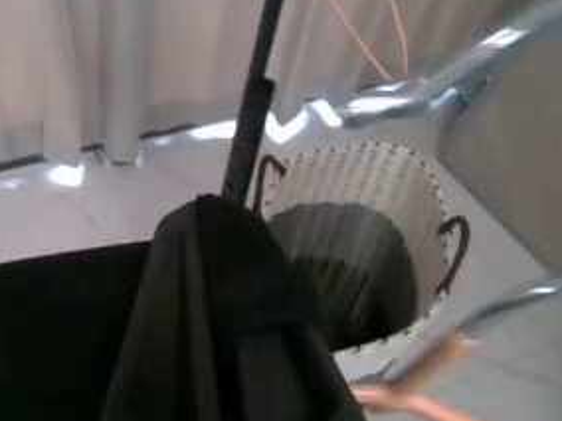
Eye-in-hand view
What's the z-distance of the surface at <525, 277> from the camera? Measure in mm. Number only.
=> 1748
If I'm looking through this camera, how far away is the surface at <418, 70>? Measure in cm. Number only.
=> 209.9
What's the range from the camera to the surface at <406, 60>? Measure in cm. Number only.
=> 200.2
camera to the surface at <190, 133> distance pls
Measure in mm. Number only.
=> 1817
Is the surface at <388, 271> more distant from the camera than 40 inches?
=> yes
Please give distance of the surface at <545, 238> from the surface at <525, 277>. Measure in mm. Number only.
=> 115
